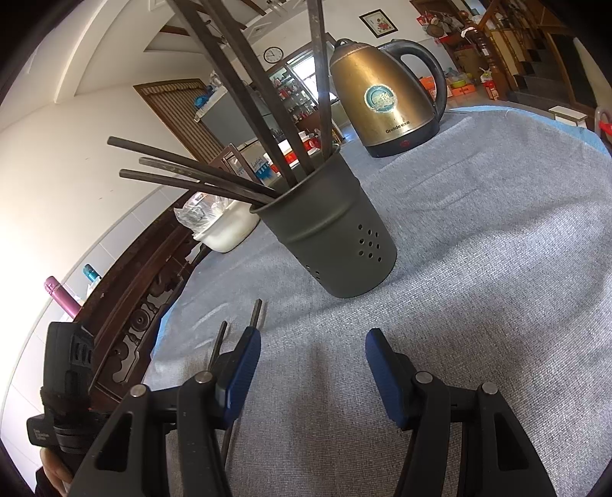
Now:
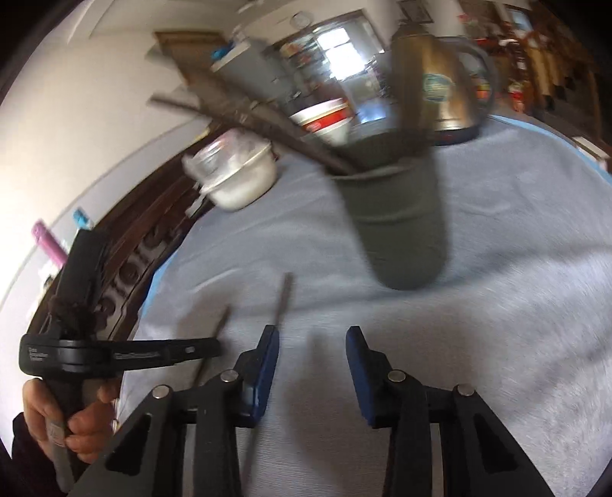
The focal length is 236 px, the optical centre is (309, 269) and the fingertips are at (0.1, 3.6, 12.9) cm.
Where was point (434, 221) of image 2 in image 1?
[356, 225]
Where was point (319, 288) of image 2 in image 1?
[285, 308]
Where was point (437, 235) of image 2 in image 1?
[369, 240]
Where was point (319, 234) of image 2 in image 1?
[288, 262]
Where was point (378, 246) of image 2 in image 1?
[308, 261]
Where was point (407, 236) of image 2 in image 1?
[333, 246]
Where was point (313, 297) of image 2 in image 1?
[280, 318]
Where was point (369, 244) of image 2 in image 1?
[302, 261]
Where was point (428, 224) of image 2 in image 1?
[351, 229]
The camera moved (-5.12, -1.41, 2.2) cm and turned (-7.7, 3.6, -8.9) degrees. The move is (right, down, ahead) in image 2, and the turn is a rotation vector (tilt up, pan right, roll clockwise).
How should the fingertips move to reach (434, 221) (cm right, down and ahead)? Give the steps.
Match in image 1: (356, 225)
Lens distortion: too large to triangulate
Depth: about 12.7 cm
Right of the camera: about 7.6 cm
Down from the camera: about -2.9 cm
Offset = (right, down, depth) - fingertips = (7.6, -2.9, 12.7) - (0.1, 3.6, 12.9) = (7.5, -6.5, -0.2) cm
Between the fingers? no
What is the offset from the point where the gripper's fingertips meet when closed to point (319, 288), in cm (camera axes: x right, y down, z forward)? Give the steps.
Match in image 1: (285, 308)
Lens distortion: small
With the camera's turn undone = (285, 308) rotated by (7.7, -3.6, 8.9) degrees = (267, 271)
Disparity in x = 267 - 319 = -52 px
Pixels from centre = 267 - 309 = -42 px
Depth = (focal length * move right - pixels from centre * move ahead) / disparity = (236 * (-5.12) - (-42) * 2.2) / (-52) = (-1208.32 - (-92.4)) / (-52) = -1115.92 / (-52) = 21.5 cm
Right of the camera = (x - centre x) * depth / focal length = (319 - 309) * 21.5 / 236 = 0.9 cm
Down from the camera = (y - centre y) * depth / focal length = (288 - 269) * 21.5 / 236 = 1.7 cm
Offset = (right, down, depth) - fingertips = (0.9, 1.7, 21.5) - (0.1, 3.6, 12.9) = (0.8, -1.9, 8.6) cm
Between the fingers? no
